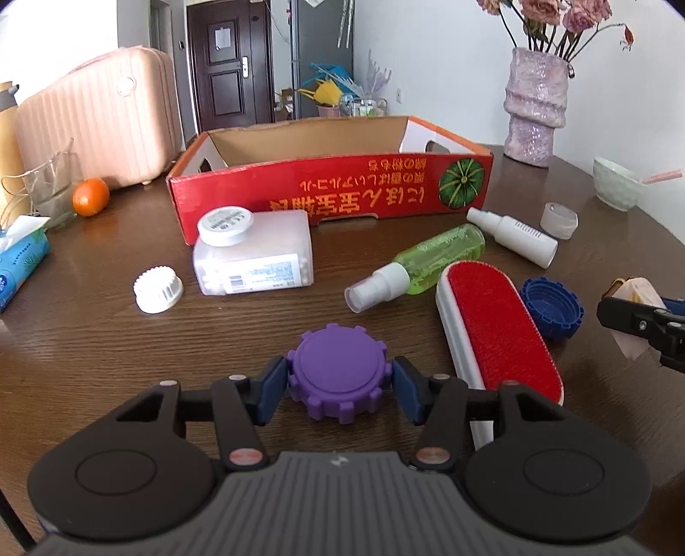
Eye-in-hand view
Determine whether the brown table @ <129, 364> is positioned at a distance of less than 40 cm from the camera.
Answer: Yes
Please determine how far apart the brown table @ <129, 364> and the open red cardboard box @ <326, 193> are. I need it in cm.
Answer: approx 21.8 cm
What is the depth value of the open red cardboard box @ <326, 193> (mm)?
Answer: It's 285 mm away.
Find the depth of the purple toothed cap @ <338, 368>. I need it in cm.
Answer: It's 14.5 cm away.
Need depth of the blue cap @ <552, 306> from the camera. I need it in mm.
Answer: Approximately 199 mm.
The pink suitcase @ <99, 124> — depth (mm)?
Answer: Close to 345 mm.
